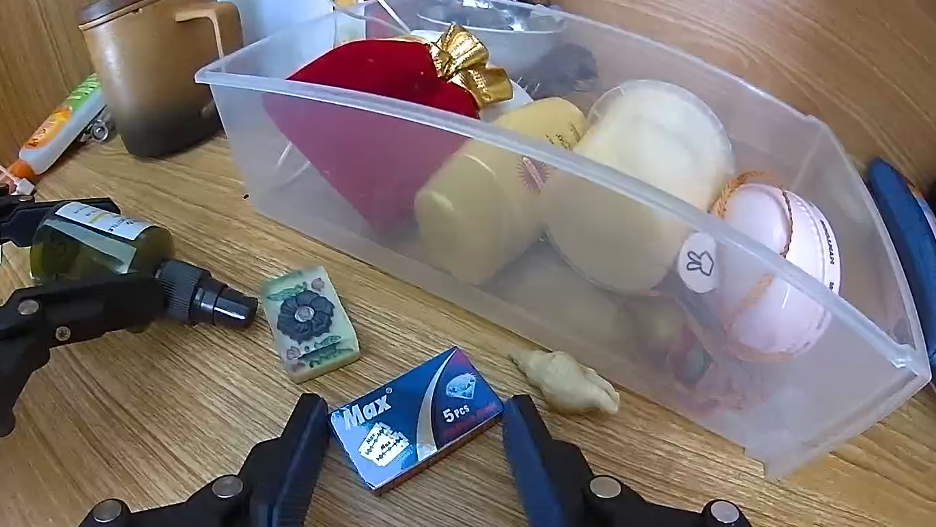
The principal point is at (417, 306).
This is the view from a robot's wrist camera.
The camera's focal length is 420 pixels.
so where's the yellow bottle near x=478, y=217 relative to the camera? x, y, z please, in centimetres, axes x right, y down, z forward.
(1.7, -2.3, 11.0)
